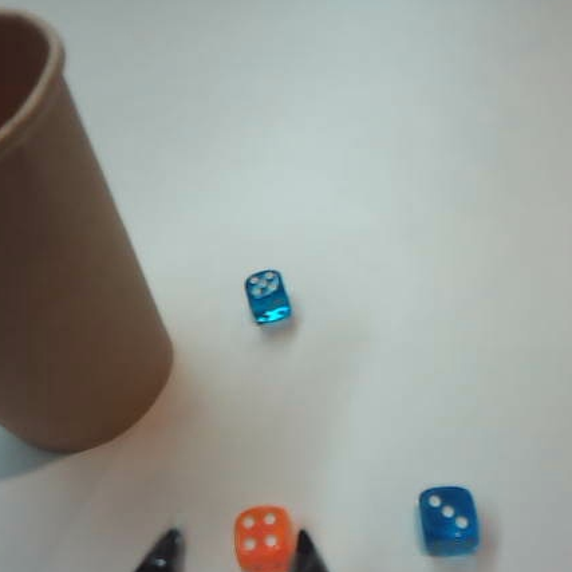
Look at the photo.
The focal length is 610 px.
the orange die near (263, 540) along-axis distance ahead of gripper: 2.8 centimeters.
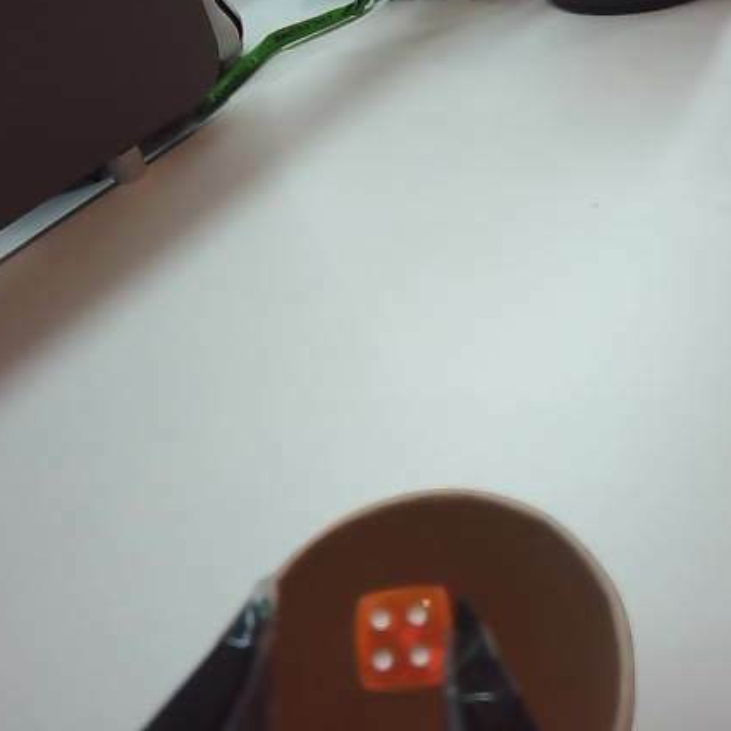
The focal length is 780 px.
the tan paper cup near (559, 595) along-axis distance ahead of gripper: 4.6 centimeters.
